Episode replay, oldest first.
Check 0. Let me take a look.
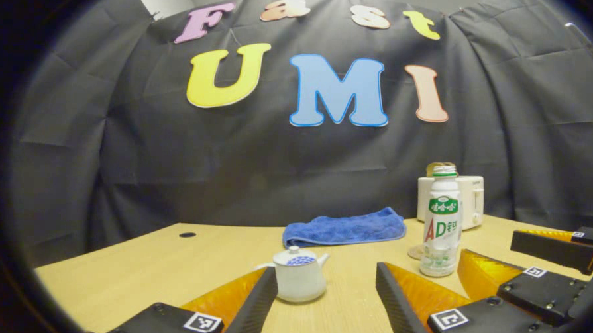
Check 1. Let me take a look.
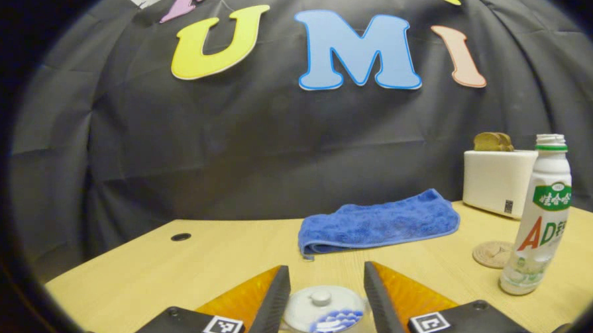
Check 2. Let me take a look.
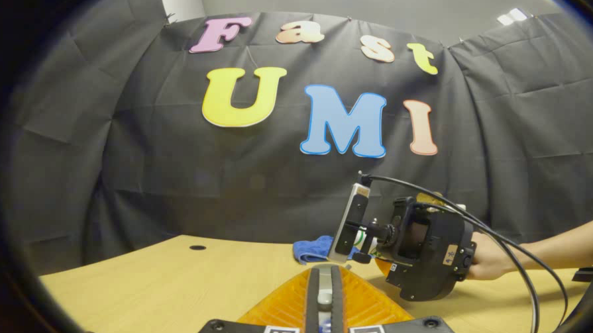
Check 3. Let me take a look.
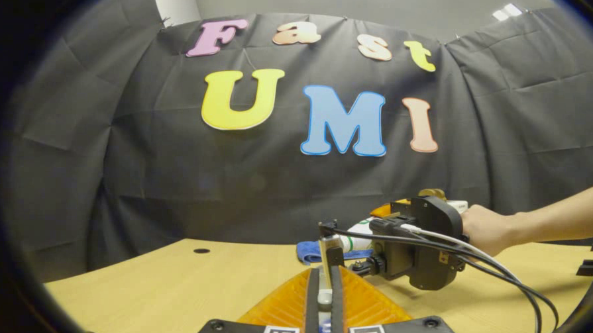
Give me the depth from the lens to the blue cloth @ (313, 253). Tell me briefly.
57.2 centimeters, roughly.
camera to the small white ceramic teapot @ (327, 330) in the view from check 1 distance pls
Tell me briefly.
I'd say 9.1 centimeters.
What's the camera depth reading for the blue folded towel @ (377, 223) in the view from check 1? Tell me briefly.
Maybe 38.2 centimeters.
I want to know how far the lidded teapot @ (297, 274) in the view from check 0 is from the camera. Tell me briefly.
It's 25.6 centimeters away.
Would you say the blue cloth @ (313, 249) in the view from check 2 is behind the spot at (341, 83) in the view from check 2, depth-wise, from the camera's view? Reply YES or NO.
NO
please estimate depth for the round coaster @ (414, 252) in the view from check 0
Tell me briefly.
About 37.7 centimeters.
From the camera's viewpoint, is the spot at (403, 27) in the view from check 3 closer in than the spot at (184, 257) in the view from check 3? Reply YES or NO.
NO
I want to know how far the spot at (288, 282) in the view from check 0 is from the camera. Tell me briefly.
It's roughly 25.4 centimeters from the lens.
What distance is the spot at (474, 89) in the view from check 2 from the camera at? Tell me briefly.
Its depth is about 79.6 centimeters.
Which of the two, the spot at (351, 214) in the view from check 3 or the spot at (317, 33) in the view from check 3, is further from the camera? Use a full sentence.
The farther one is the spot at (317, 33) in the view from check 3.
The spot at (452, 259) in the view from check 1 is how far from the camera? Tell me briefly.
The depth is 23.5 centimeters.
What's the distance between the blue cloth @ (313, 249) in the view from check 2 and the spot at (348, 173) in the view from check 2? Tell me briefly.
~37.9 centimeters
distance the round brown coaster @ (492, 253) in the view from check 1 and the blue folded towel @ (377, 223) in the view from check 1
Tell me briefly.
23.8 centimeters
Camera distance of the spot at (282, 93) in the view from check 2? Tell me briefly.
Maybe 85.1 centimeters.
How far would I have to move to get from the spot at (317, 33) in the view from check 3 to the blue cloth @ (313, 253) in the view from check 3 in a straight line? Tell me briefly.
Estimated: 115.6 centimeters.
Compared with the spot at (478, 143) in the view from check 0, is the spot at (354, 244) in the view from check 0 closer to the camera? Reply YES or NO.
YES
